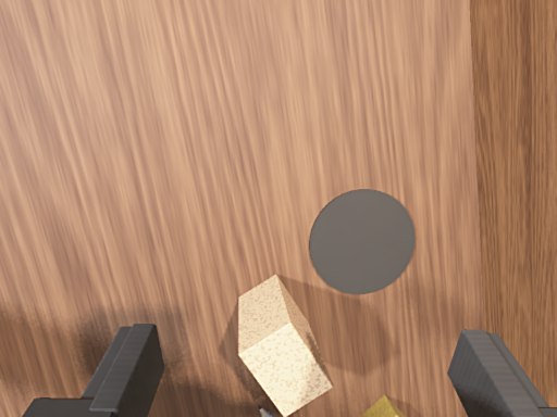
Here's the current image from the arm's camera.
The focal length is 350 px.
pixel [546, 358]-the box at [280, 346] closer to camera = box at [280, 346]
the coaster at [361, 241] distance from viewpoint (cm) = 33.1
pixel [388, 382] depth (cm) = 36.6
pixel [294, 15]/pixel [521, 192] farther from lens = pixel [521, 192]
